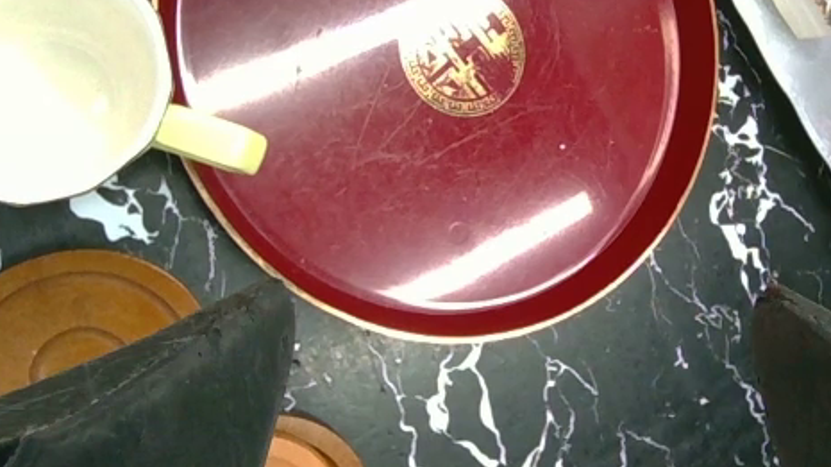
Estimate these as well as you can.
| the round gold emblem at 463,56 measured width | 69 millimetres |
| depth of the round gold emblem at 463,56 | 411 millimetres |
